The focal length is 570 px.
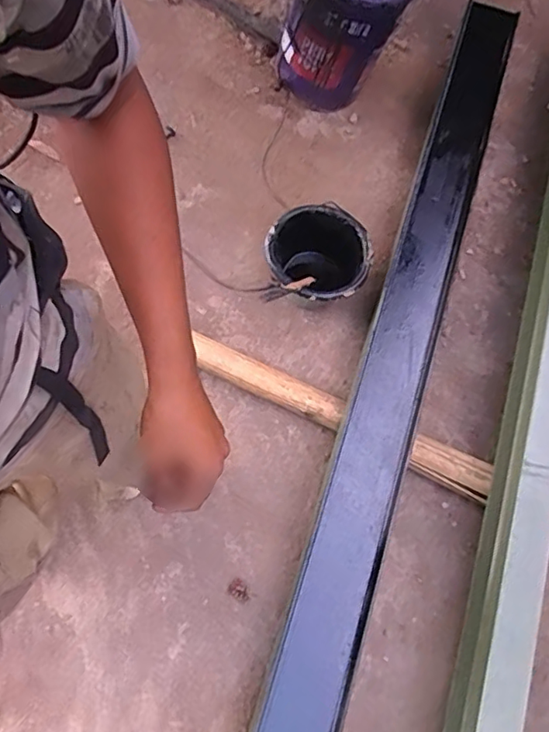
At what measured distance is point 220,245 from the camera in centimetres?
148.1

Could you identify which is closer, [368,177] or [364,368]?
[364,368]

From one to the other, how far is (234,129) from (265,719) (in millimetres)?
1466

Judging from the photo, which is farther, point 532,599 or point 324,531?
point 324,531

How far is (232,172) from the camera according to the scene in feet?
5.156

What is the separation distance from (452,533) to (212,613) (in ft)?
1.785

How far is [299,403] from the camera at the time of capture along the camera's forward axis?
1286 mm

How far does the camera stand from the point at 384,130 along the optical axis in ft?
5.390

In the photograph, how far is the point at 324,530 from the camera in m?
1.179

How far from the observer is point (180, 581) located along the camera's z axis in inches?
47.50

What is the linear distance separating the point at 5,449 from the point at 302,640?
2.753 feet

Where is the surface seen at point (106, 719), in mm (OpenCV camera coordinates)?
(-330, 691, 1126)

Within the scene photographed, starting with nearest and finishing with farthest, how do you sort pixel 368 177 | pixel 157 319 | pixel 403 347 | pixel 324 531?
pixel 157 319 < pixel 324 531 < pixel 403 347 < pixel 368 177

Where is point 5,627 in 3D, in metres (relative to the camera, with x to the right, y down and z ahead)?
(-0.552, 0.536, 1.169)

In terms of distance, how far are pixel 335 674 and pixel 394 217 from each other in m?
1.083

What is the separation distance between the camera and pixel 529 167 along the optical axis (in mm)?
1607

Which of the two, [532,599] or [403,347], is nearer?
[532,599]

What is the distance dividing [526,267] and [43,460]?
128.5cm

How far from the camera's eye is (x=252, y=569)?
121.7cm

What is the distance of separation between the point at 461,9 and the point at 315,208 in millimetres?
894

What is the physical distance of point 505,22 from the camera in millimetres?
1587

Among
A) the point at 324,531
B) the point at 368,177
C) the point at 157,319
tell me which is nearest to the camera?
the point at 157,319

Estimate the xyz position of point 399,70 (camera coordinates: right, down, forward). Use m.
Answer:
(0.391, -0.924, 1.753)
